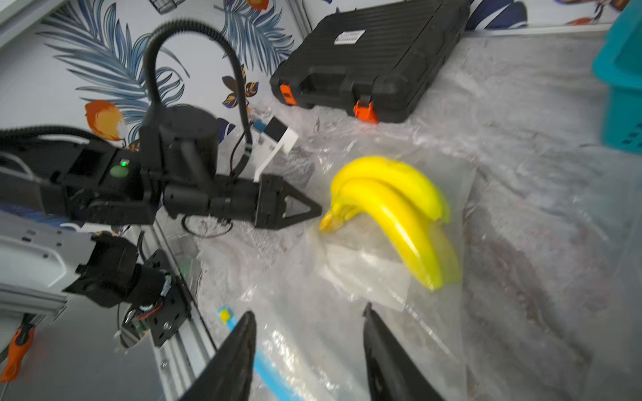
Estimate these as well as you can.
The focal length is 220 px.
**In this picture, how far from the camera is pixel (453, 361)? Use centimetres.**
22.6 centimetres.

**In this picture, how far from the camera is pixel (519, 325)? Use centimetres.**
22.0 centimetres.

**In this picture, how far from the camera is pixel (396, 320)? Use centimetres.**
26.4 centimetres.

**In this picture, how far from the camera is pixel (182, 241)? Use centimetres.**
50.9 centimetres.

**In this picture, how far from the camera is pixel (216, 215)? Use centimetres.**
29.0 centimetres.

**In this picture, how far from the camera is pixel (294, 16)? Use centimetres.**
74.7 centimetres.

